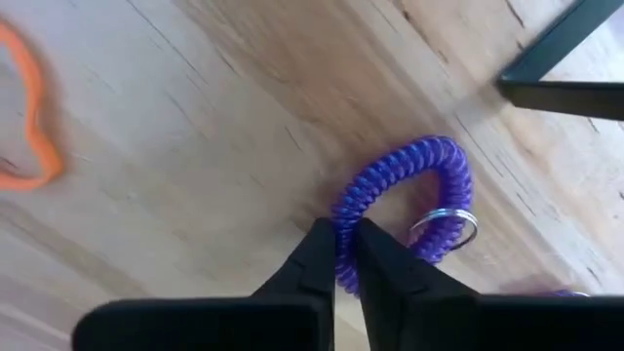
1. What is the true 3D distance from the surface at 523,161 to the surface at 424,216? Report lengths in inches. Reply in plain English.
~1.5 inches
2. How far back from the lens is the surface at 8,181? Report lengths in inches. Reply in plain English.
It's roughly 3.1 inches from the lens.
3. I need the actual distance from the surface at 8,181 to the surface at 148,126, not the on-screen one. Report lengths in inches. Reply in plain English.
Roughly 1.5 inches in a straight line.
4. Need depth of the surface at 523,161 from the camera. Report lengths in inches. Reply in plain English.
Roughly 4.1 inches from the viewpoint.
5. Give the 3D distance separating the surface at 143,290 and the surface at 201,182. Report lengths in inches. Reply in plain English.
It comes to 1.6 inches.
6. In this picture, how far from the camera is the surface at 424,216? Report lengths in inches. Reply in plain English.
Roughly 4.0 inches from the viewpoint.
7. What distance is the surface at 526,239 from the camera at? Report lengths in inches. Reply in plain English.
Looks like 4.5 inches.
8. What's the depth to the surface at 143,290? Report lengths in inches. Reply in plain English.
It's roughly 3.8 inches from the lens.
